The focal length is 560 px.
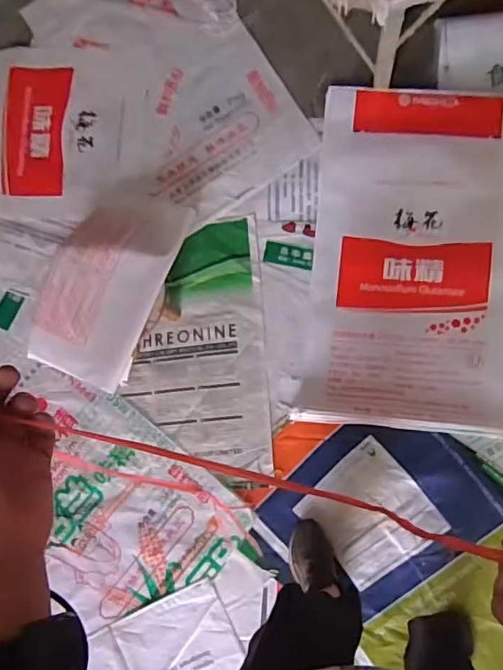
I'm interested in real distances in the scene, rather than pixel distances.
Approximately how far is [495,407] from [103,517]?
105.4 cm

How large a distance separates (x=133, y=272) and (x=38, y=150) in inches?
21.14

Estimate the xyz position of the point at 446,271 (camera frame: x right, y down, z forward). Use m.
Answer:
(0.503, -0.154, 1.452)

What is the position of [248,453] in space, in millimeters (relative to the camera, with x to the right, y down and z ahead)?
(-7, 316, 1417)

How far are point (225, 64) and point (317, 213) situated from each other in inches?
19.82

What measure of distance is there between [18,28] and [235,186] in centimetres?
82.5

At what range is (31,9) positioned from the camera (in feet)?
6.072

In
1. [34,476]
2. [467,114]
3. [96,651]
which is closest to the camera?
[34,476]

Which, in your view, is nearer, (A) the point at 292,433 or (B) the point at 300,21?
(A) the point at 292,433

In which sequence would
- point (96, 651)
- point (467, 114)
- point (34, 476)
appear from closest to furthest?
point (34, 476) → point (96, 651) → point (467, 114)

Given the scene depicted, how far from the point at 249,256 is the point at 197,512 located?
696mm

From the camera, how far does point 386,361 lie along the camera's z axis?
4.623 feet

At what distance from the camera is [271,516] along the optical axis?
1.371 m

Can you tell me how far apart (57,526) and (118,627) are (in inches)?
12.22

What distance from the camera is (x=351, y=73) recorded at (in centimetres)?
158.6

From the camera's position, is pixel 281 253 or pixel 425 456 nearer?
pixel 425 456

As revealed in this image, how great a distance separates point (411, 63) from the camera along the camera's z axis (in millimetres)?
1618

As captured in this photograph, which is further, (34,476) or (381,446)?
(381,446)

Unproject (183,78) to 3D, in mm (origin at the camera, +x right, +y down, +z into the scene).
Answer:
(-182, -693, 1690)

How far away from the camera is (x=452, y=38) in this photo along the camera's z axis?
62.10 inches

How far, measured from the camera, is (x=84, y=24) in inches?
70.02

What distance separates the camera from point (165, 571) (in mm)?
1383

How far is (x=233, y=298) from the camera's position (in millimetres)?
1549
